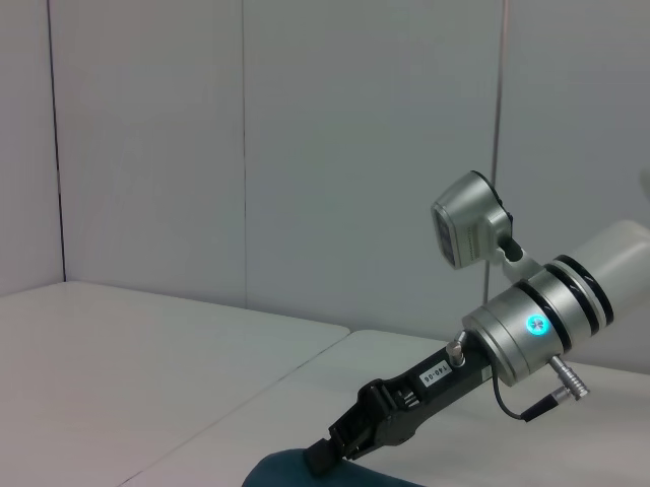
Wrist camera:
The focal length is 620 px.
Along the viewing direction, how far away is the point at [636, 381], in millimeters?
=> 734mm
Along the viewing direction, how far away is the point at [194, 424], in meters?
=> 0.603m
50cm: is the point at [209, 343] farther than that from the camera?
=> yes
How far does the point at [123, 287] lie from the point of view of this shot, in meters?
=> 1.125m
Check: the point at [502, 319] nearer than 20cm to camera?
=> no
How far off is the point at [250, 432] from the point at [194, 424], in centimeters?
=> 5.8cm
